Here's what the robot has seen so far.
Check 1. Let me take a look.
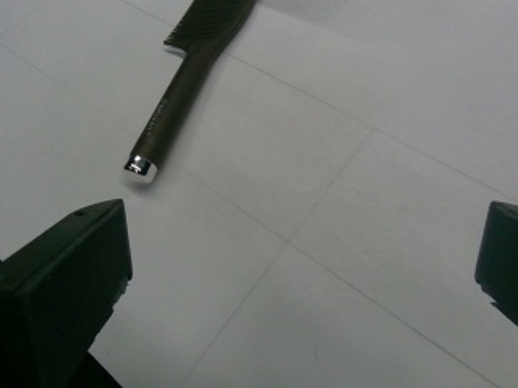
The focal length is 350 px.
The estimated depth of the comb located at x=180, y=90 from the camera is 231 mm.
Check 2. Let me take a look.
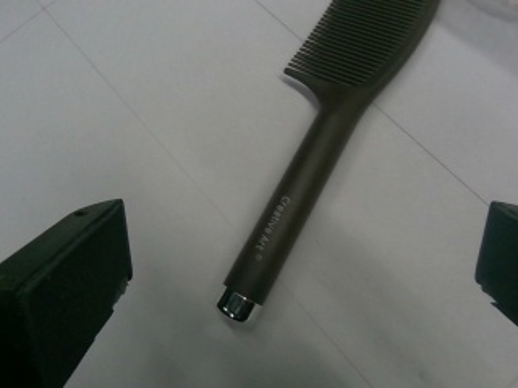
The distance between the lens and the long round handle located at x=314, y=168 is 152 mm.
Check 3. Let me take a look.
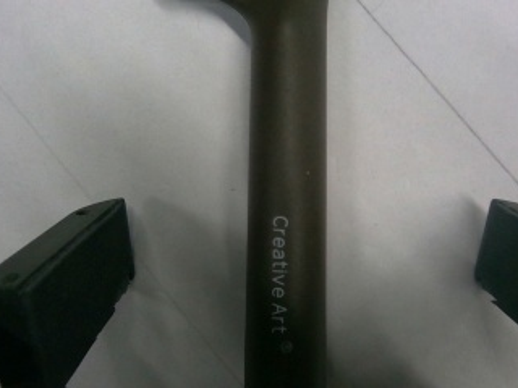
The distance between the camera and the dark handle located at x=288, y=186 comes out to 78 mm.
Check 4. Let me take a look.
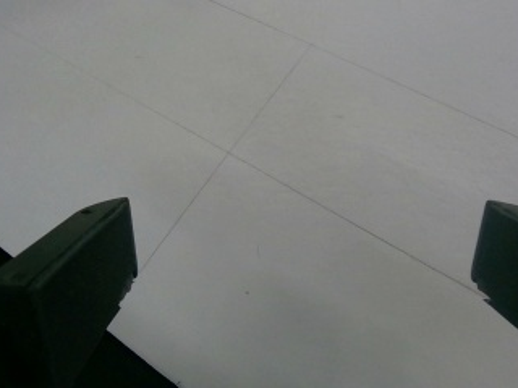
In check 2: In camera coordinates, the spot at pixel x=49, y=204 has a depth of 182 mm.
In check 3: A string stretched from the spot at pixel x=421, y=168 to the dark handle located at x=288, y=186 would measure 41 mm.
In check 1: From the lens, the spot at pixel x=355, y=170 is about 211 mm away.
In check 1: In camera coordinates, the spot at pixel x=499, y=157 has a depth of 202 mm.
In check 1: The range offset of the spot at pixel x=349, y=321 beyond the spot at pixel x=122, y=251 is 90 mm.
